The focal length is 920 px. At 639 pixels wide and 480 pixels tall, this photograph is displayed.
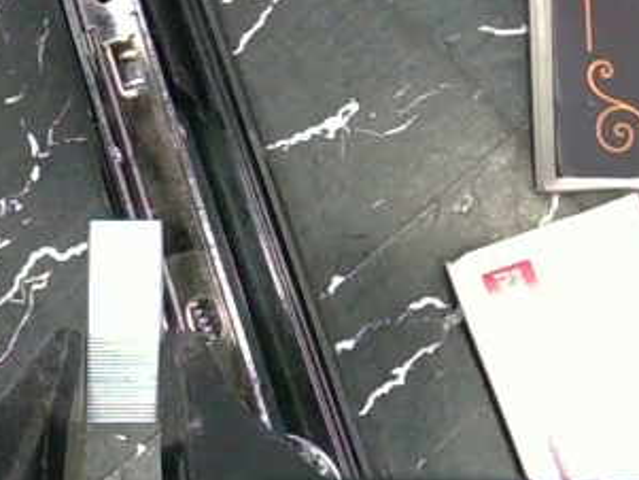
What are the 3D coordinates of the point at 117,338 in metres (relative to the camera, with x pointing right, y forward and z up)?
(-0.033, 0.145, -0.016)

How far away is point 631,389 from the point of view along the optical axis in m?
0.186

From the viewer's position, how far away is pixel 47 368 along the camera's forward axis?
119mm

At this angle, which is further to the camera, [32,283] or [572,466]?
[32,283]

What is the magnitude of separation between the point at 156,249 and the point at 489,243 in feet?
0.271

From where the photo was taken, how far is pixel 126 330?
0.476 ft

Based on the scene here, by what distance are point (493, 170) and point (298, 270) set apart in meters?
0.046

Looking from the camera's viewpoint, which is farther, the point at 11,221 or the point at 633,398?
the point at 11,221

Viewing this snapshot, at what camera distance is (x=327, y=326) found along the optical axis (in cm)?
20.6

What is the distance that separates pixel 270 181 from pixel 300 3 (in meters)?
0.041

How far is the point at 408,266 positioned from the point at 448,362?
0.86 inches

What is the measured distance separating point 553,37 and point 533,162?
3.0 cm

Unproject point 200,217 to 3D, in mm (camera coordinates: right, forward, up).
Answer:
(-25, 189, 5)

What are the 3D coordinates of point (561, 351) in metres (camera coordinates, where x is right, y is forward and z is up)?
(0.046, 0.189, -0.022)

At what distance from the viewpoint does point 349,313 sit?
0.674 ft

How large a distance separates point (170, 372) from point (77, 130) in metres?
0.113

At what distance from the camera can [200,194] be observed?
0.623 feet

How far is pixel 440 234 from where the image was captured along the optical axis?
0.204 metres

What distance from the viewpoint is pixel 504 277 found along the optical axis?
19.1cm

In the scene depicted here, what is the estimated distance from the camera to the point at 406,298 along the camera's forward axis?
204 mm

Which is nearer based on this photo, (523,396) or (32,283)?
(523,396)
